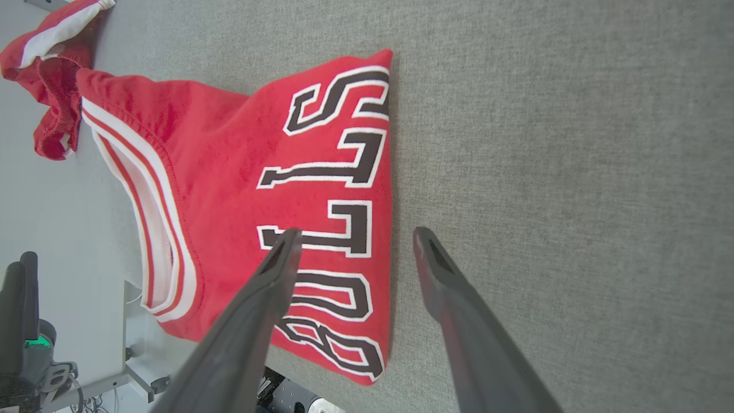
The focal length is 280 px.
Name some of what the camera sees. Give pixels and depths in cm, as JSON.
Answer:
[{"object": "jersey", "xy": [241, 172], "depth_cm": 14.7}]

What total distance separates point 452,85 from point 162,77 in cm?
25.7

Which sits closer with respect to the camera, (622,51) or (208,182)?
(622,51)

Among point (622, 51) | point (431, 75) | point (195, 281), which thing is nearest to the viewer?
point (622, 51)

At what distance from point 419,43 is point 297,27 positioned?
8.1cm

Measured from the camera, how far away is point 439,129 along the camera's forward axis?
0.126m

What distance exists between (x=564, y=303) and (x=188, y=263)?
196mm

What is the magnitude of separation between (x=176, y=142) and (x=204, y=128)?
0.023m

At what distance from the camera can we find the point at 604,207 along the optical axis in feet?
0.327

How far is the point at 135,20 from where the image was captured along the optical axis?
28.6 centimetres

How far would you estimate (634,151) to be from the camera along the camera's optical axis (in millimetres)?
94

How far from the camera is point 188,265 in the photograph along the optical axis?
0.560ft

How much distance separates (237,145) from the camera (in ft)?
0.488

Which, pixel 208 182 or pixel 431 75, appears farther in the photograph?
pixel 208 182

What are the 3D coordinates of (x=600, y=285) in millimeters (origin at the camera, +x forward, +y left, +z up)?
(102, -87, -30)

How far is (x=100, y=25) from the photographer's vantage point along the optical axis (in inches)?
14.03

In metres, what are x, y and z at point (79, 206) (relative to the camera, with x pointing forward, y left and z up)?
(0.432, 0.454, -0.003)

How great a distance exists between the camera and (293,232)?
0.097 m
